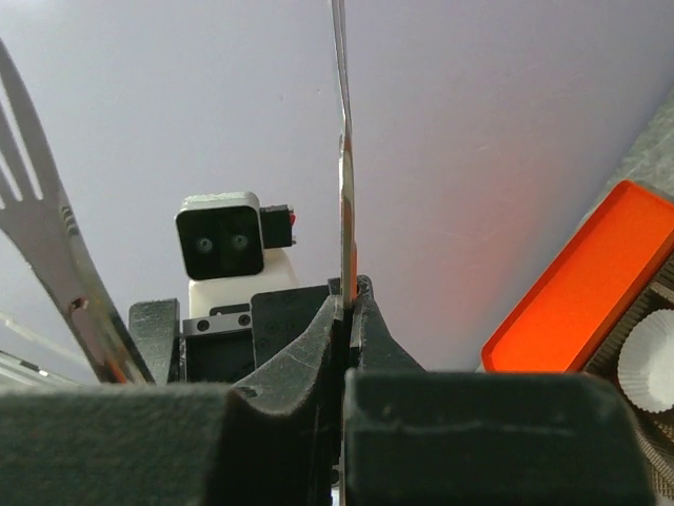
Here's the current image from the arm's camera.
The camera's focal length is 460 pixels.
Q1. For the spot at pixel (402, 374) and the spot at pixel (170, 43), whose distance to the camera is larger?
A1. the spot at pixel (170, 43)

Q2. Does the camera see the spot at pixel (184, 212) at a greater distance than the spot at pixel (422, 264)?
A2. no

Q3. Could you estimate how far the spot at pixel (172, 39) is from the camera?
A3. 0.617 m

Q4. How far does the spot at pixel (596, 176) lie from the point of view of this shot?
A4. 0.633 m

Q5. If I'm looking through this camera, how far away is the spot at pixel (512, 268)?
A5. 0.678 m

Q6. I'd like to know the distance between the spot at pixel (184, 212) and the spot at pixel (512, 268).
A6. 0.563 m

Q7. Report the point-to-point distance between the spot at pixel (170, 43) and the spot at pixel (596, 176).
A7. 0.620 m

